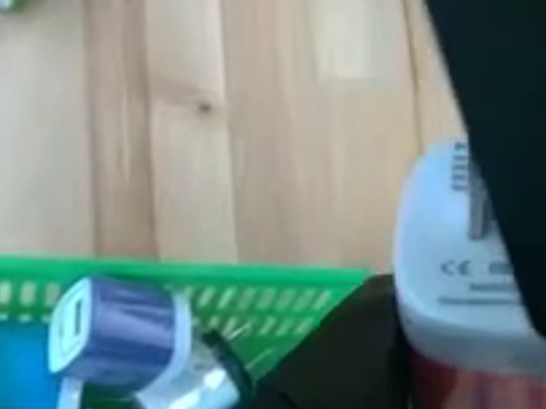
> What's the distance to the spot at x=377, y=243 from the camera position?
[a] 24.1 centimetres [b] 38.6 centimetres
[b]
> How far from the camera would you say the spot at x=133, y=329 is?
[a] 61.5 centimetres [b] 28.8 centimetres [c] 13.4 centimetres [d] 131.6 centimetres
[b]
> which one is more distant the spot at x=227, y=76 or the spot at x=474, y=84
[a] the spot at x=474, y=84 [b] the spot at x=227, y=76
[b]
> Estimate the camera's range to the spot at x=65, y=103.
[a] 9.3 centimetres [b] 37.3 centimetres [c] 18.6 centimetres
[b]
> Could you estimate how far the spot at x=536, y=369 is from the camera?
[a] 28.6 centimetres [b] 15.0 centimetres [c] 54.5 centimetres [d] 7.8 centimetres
[d]
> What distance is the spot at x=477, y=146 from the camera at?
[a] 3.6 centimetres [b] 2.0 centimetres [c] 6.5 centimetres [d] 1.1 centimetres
[c]
